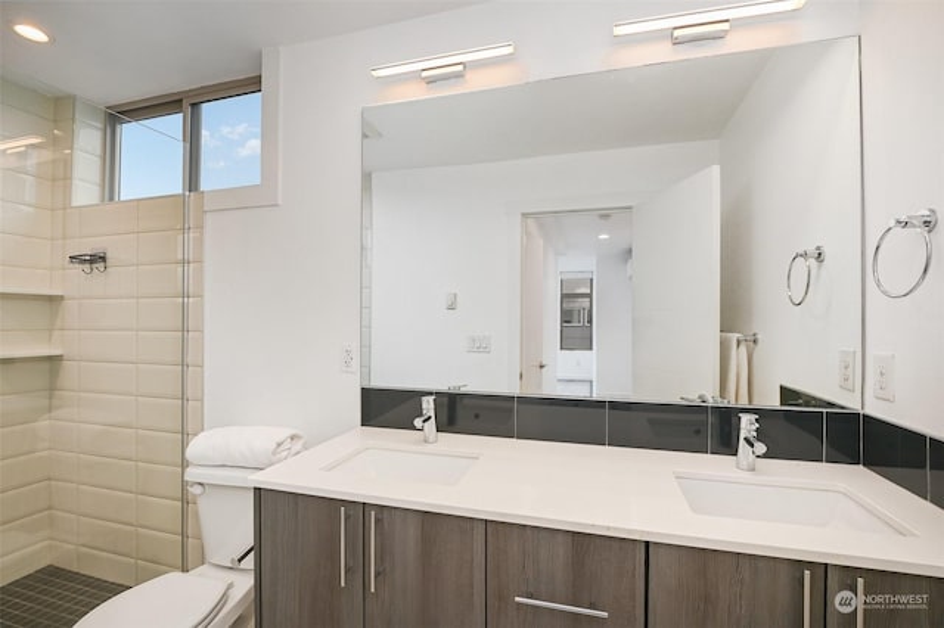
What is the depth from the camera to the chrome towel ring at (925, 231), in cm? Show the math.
Edge pixels: (907, 214), (894, 299)
True size across the line of sight ≈ 19.8 cm
Size in the image = √((907 - 894)² + (299 - 214)²) = 86 px
Focal length ≈ 430 px
Depth = focal length × true size / size in the image = 430 × 19.8 / 86 = 99.0 cm
